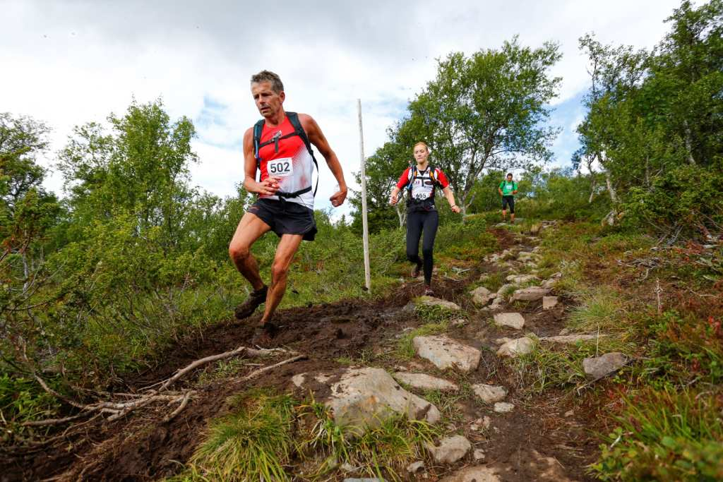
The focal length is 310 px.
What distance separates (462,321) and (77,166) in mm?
20721

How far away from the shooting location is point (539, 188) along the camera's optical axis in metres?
35.5

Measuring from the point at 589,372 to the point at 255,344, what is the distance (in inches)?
105

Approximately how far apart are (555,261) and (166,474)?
6219 mm

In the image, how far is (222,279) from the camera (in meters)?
3.78

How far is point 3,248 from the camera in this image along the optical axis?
2283mm

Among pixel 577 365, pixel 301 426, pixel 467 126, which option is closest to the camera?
pixel 301 426

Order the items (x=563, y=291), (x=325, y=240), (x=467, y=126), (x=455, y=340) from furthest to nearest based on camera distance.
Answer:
(x=467, y=126) > (x=325, y=240) > (x=563, y=291) > (x=455, y=340)

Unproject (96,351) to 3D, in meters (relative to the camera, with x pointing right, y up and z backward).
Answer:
(-2.08, -0.86, -2.46)

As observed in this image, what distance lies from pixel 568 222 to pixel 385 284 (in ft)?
34.1

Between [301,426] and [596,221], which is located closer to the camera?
[301,426]

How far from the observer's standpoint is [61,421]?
5.77 feet

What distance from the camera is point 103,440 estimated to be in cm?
176

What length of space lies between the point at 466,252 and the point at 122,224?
7.80m

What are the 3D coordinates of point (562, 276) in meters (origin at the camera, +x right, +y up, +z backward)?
(2.92, -0.51, -4.55)

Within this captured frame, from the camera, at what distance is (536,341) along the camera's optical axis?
2.64 meters

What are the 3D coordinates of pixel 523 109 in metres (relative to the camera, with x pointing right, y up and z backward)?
(9.04, 7.33, -17.47)

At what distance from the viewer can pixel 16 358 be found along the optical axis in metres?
2.07

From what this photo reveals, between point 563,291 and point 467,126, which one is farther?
point 467,126

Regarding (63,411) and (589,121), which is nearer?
(63,411)

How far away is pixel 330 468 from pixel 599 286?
3.59 metres

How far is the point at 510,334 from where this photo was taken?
10.3 feet

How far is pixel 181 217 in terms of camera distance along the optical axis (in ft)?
44.2
